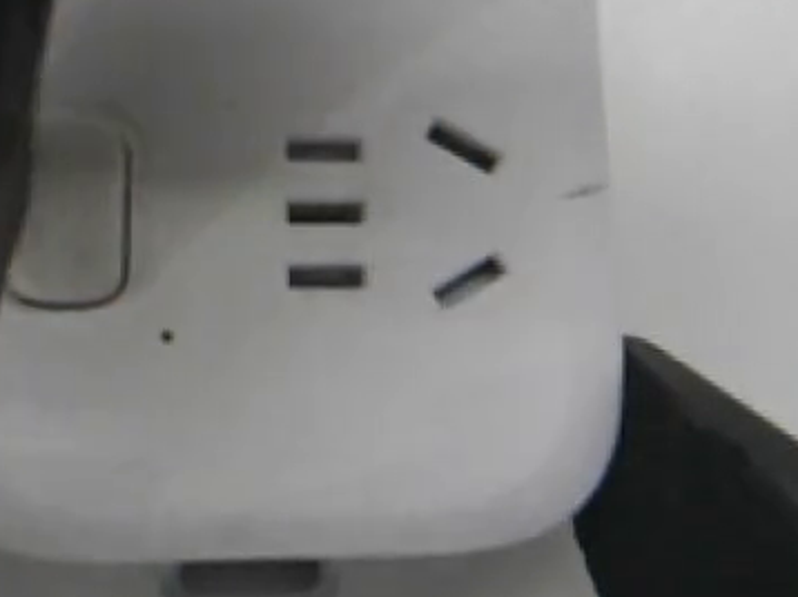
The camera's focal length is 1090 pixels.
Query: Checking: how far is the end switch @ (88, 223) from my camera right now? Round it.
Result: 10 centimeters
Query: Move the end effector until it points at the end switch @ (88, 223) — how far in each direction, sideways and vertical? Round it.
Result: left: 2 centimeters; up: 3 centimeters
